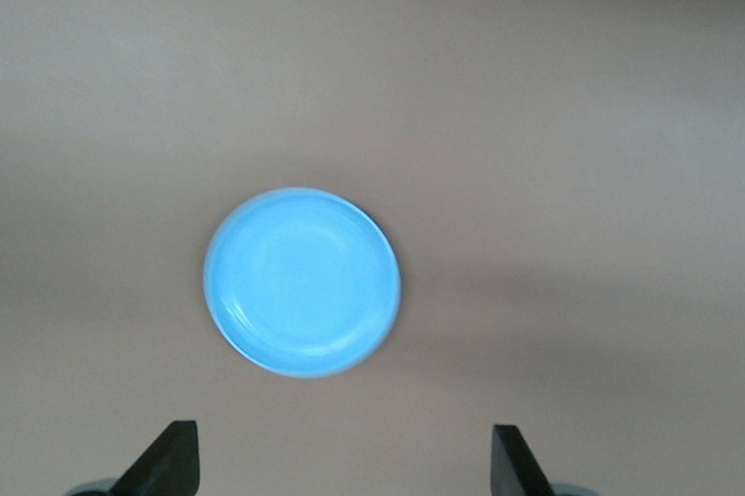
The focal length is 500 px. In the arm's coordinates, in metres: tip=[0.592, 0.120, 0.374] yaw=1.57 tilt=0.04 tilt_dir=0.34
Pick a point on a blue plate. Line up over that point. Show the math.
Blue plate: pixel (303, 287)
Where the gripper would land: (363, 255)
Error right in the picture ≈ -0.064 m
Error up in the picture ≈ -0.035 m
Picture right, in the arm's axes = (cos(yaw), sin(yaw)) = (cos(1.57), sin(1.57)) = (0.001, 1.000)
Picture up, in the arm's axes = (-sin(yaw), cos(yaw)) = (-1.000, 0.001)
Move = error right * picture right + error up * picture up = -0.064 * (0.001, 1.000) + (-0.035) * (-1.000, 0.001) = (0.035, -0.064) m
New position = tip + move = (0.592, 0.120) + (0.035, -0.064) = (0.627, 0.056) m
Length of the move = sqrt(0.035^2 + (-0.064)^2) = 0.073 m
Lined up before the move (within 0.02 m)? 0.073 >= 0.02, so no
